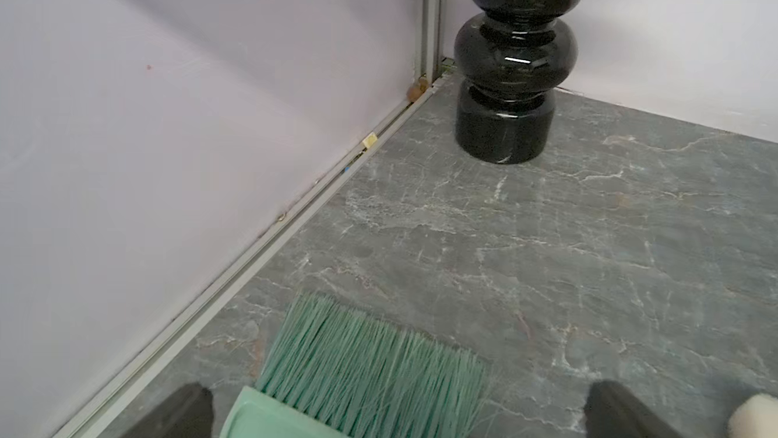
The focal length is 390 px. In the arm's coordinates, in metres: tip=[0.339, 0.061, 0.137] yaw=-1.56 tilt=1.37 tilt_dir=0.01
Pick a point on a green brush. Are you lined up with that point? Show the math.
Green brush: pixel (348, 418)
Where the gripper would land if it went straight down: below the picture
Error right in the picture ≈ -0.023 m
Error up in the picture ≈ 0.047 m
Picture right, in the arm's axes = (cos(yaw), sin(yaw)) = (cos(-1.56), sin(-1.56)) = (0.011, -1.000)
Picture up, in the arm's axes = (-sin(yaw), cos(yaw)) = (1.000, 0.011)
Move = error right × picture right + error up × picture up = -0.023 × (0.011, -1.000) + 0.047 × (1.000, 0.011) = (0.047, 0.024) m
New position = tip + move = (0.339, 0.061) + (0.047, 0.024) = (0.386, 0.085) m
Length of the move = √(0.047² + 0.024²) = 0.053 m
Lined up (within 0.02 m)? 0.053 ≥ 0.02, so no
